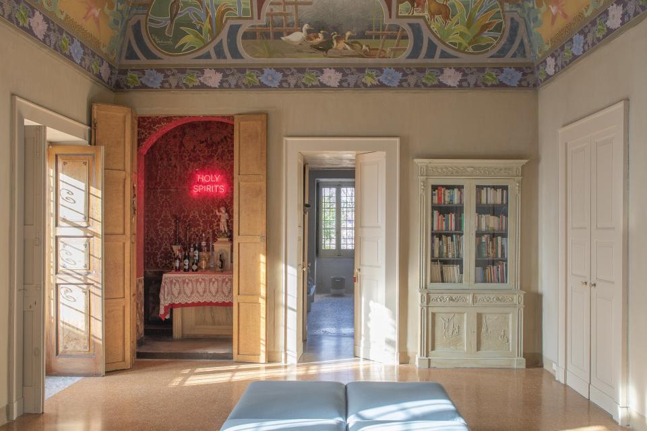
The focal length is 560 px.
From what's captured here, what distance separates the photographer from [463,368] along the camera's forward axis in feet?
22.3

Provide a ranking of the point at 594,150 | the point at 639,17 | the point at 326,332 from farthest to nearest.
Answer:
the point at 326,332, the point at 594,150, the point at 639,17

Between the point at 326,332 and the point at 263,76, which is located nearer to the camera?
the point at 263,76

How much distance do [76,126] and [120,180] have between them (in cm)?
80

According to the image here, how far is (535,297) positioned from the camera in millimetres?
7020

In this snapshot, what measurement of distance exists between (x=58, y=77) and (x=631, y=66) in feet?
18.1

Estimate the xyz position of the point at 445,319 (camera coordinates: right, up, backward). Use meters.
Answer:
(1.51, -1.29, -6.88)

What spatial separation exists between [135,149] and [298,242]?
2.36m

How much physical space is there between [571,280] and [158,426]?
4.43 meters

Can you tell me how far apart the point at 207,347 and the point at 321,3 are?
469 centimetres

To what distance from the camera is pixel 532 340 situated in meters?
7.01

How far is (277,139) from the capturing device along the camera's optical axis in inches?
279

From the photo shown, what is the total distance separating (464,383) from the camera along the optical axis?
615cm

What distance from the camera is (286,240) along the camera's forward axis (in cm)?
705

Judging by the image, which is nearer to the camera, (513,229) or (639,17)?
(639,17)

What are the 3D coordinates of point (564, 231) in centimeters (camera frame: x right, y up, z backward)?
(266, -18, -615)

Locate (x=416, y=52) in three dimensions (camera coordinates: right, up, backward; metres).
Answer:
(1.15, 2.02, -6.91)

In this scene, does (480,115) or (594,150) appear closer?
(594,150)

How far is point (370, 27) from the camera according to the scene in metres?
6.78

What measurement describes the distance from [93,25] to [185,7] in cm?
110

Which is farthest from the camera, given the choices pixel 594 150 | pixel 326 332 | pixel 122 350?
pixel 326 332

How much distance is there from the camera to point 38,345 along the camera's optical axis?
5.20 m

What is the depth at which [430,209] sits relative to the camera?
6953 mm
